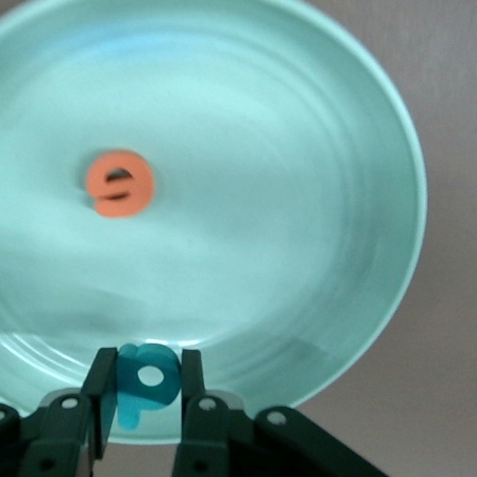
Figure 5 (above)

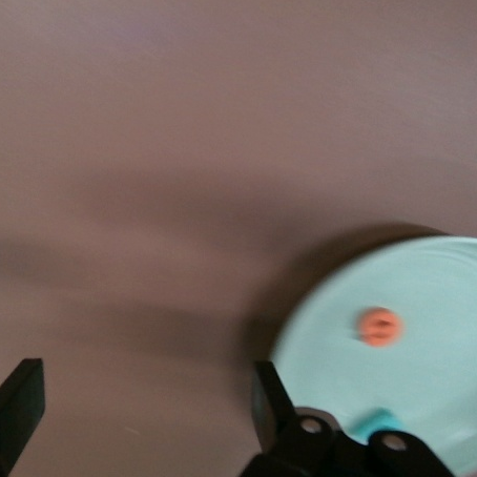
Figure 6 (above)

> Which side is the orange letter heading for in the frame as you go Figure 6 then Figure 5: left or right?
left
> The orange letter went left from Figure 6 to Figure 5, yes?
yes
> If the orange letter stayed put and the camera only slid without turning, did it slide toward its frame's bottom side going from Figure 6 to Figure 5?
yes
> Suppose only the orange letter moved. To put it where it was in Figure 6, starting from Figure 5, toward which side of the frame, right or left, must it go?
right
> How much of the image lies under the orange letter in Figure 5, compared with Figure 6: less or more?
more
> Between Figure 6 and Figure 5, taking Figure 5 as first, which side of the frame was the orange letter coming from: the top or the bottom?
the top
